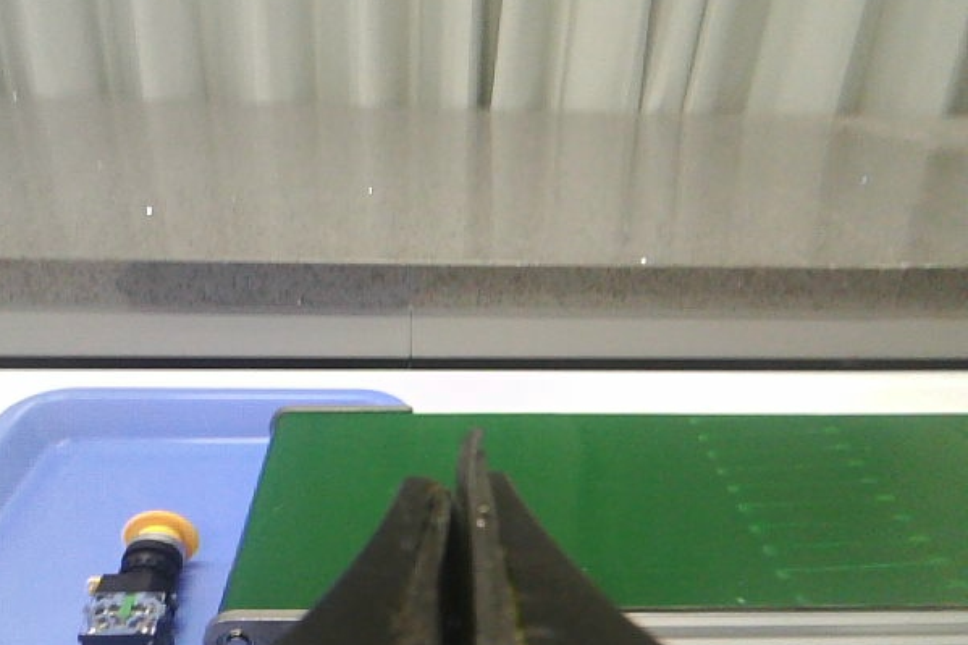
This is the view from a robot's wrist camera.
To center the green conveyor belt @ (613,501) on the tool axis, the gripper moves 8.1 cm to the right and 13.2 cm down.
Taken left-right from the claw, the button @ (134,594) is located 14.3 cm to the left.
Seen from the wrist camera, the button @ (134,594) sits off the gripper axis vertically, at 16.5 cm down.
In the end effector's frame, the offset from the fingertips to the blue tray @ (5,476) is 25.8 cm to the left, 16.5 cm down and 32.4 cm forward.
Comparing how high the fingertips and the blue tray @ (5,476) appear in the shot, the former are lower.
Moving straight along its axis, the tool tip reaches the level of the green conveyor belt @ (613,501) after 23.6 cm.
